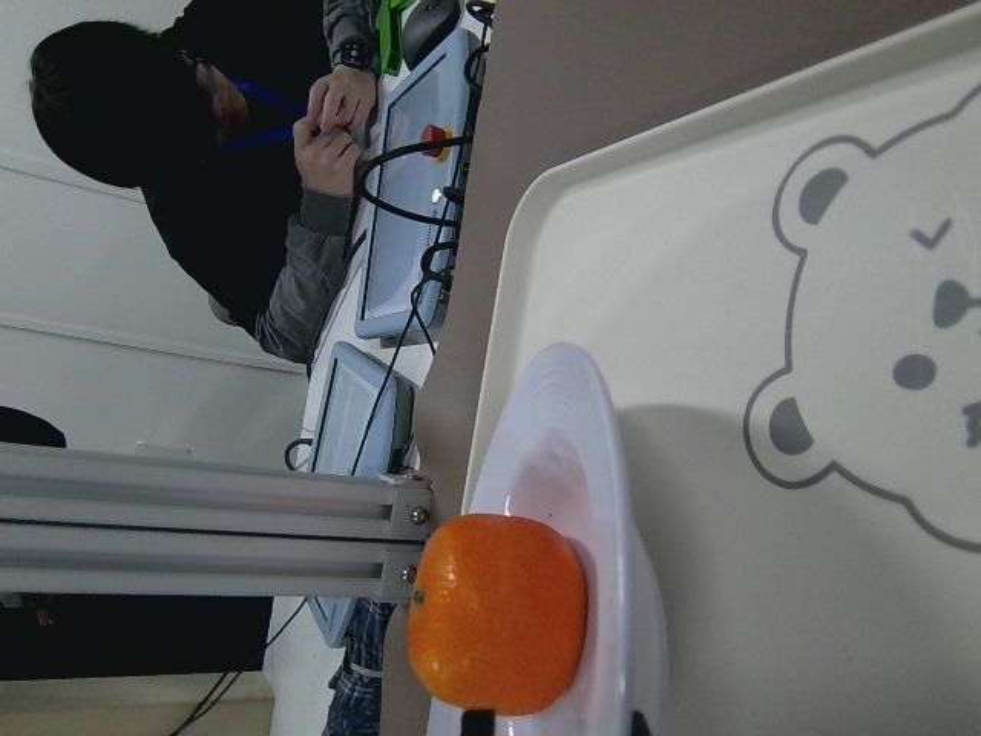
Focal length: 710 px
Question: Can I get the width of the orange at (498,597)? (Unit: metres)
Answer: 0.049 m

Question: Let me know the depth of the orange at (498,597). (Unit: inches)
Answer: 7.4 in

